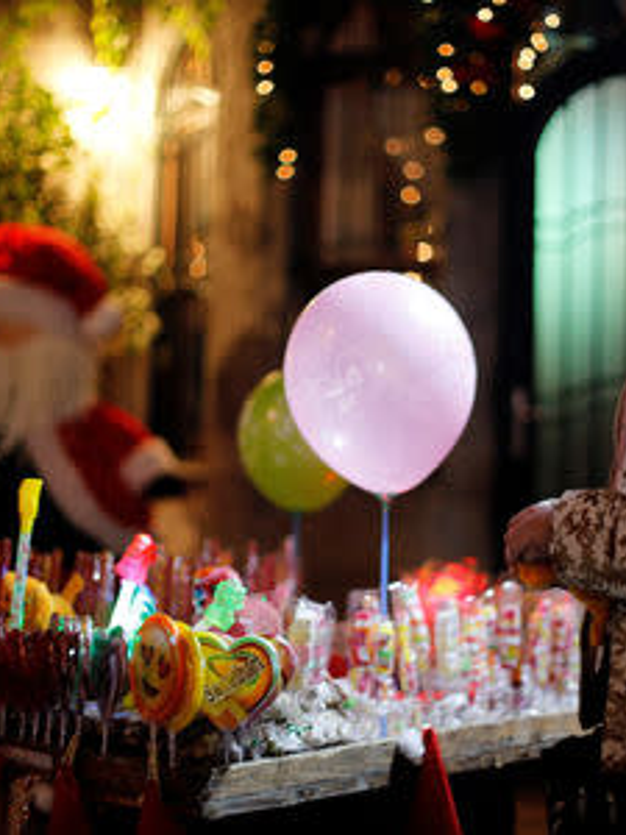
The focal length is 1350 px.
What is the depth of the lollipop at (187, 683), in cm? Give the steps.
Opposite edges: (185, 624), (178, 732)
Real span ≈ 22.3 cm
Apparent span = √((185 - 178)² + (732 - 624)²) = 108 px
Depth = focal length × real span / apparent span = 1350 × 22.3 / 108 = 278.8 cm
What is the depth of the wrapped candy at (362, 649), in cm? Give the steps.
Opposite edges: (368, 589), (368, 696)
Real span ≈ 27.8 cm
Apparent span = 696 - 589 = 107 px
Depth = focal length × real span / apparent span = 1350 × 27.8 / 107 = 350.7 cm
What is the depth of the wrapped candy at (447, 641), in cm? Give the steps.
Opposite edges: (446, 598), (448, 693)
Real span ≈ 25.8 cm
Apparent span = √((448 - 446)² + (693 - 598)²) = 95 px
Depth = focal length × real span / apparent span = 1350 × 25.8 / 95 = 366.6 cm
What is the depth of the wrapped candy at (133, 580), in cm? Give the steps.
Opposite edges: (141, 533), (129, 640)
Real span ≈ 25.2 cm
Apparent span = √((141 - 129)² + (640 - 533)²) = 108 px
Depth = focal length × real span / apparent span = 1350 × 25.2 / 108 = 315.0 cm
